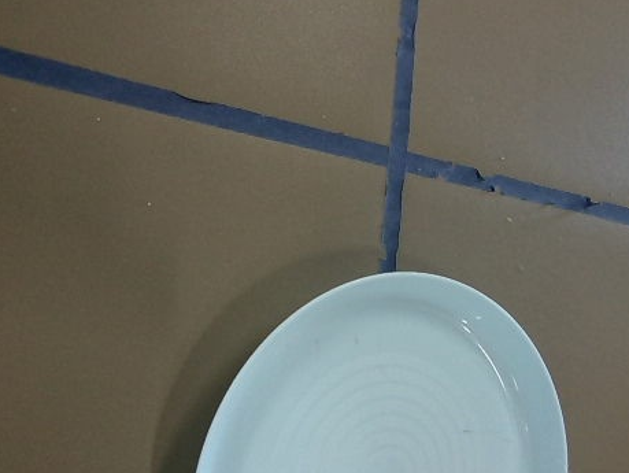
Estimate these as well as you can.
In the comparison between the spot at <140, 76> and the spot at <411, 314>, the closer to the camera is the spot at <140, 76>.
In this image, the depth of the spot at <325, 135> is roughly 281 mm.
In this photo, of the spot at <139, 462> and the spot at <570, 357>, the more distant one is the spot at <570, 357>.
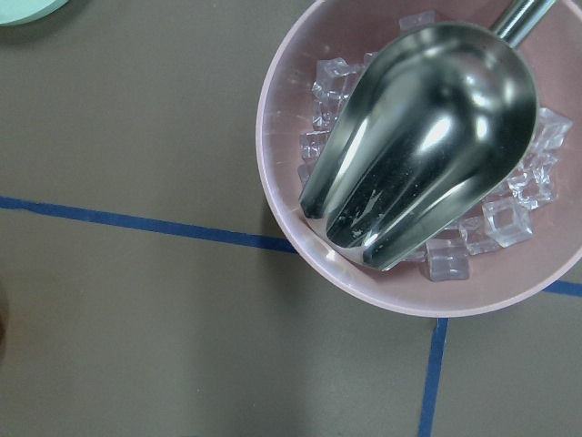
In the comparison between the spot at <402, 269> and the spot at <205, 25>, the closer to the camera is the spot at <402, 269>.
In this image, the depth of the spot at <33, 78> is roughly 348 mm.
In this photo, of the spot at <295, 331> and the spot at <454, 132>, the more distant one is the spot at <295, 331>.
